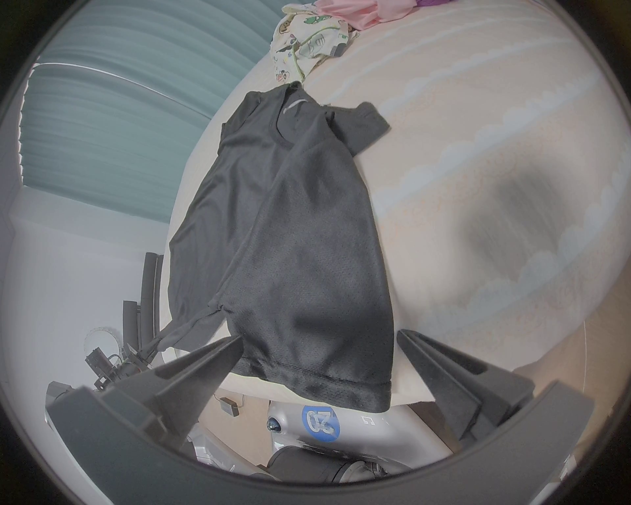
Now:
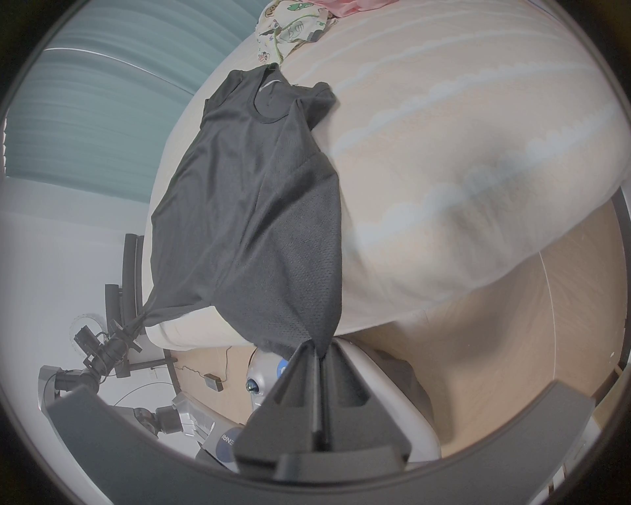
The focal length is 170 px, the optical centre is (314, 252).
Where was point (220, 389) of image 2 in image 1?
[236, 414]
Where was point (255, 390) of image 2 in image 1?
[277, 429]
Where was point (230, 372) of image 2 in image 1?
[247, 398]
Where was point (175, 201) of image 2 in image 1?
[193, 231]
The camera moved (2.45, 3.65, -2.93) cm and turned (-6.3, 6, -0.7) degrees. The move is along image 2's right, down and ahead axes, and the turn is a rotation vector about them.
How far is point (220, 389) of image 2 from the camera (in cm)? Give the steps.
Same point in image 1: (236, 414)
Lens distortion: too large to triangulate
Estimated depth ≈ 87.3 cm
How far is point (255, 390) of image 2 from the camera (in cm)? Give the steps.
Same point in image 1: (277, 429)
Lens distortion: too large to triangulate
Estimated depth ≈ 36.0 cm
